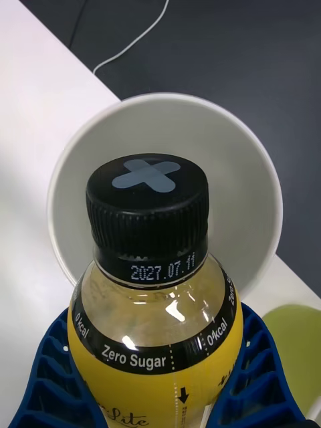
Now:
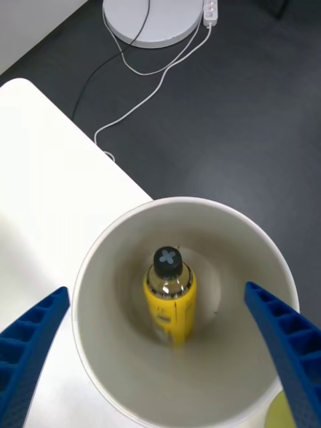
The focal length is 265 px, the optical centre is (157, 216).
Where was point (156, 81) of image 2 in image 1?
[159, 7]
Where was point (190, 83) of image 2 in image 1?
[197, 9]
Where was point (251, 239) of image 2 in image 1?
[239, 143]
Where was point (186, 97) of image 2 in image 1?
[193, 26]
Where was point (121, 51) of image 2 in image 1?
out of view
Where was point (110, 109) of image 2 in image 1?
[109, 42]
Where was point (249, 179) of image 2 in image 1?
[258, 120]
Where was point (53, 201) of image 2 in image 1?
[42, 128]
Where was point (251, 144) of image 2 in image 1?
[262, 81]
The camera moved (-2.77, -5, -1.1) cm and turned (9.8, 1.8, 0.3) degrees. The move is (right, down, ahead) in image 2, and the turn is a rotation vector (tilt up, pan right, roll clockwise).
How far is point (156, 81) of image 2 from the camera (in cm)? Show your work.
In image 1: (159, 7)
Lens distortion: too large to triangulate
Depth by eye ≈ 139.8 cm
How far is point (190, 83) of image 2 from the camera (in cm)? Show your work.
In image 1: (197, 9)
Lens distortion: too large to triangulate
Depth by eye ≈ 138.6 cm
